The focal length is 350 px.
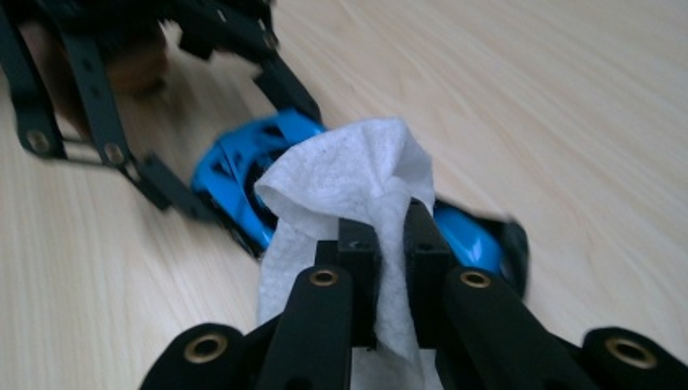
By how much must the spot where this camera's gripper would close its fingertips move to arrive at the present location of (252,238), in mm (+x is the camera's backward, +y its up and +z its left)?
(-27, -11, 45)

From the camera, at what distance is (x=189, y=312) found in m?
0.145

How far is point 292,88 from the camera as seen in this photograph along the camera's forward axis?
17.6 centimetres

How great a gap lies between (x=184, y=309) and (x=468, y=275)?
0.122 metres

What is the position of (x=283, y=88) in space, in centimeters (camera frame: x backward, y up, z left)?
(-17.4, 5.2, 3.0)

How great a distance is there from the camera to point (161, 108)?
212mm

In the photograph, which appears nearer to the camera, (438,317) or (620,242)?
(438,317)

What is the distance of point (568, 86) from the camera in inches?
8.47

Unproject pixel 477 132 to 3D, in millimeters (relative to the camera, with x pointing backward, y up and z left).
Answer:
(-196, 35, -75)

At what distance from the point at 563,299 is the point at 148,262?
17.9cm

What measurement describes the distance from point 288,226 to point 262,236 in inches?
1.60

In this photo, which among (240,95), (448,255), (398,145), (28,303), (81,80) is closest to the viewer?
(448,255)

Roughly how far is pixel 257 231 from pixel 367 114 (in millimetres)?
104

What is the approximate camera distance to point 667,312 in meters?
0.140

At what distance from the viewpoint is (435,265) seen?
0.073 m

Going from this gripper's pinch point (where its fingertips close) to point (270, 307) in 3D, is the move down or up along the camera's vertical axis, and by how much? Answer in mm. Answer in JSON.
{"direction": "down", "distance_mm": 24}

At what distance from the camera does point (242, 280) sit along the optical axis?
0.499ft

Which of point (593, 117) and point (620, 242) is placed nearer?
point (620, 242)

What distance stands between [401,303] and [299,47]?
0.213m

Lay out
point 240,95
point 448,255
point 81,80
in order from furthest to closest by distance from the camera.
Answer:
point 240,95, point 81,80, point 448,255

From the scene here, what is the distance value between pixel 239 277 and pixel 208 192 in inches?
1.52

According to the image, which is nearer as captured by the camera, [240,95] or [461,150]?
[461,150]

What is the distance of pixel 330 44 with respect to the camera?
0.245m

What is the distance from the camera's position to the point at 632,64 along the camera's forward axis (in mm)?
226

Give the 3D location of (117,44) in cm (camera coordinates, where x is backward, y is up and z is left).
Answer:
(-14.7, 6.3, 9.5)

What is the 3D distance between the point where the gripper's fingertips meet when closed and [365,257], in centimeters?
3.8

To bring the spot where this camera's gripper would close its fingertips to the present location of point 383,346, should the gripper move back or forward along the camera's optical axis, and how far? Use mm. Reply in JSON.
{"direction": "back", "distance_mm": 35}
